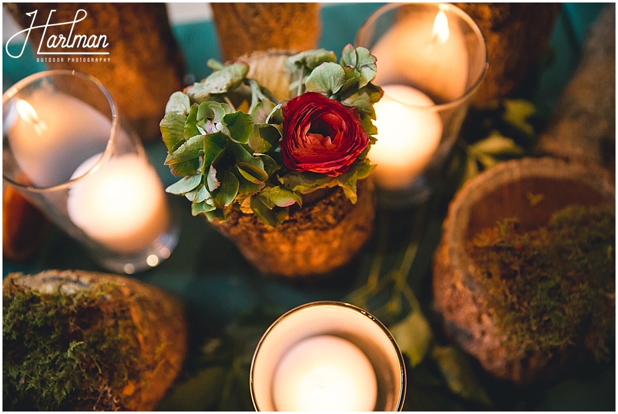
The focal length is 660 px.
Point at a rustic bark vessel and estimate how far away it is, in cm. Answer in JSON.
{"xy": [306, 234], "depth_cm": 42.9}
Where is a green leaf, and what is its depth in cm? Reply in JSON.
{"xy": [219, 82], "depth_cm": 40.4}
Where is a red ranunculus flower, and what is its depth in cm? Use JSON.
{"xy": [321, 135], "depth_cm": 37.3}
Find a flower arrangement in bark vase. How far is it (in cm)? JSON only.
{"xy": [280, 158], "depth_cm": 38.1}
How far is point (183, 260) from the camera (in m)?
0.58
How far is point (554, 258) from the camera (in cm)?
45.8
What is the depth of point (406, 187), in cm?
56.2
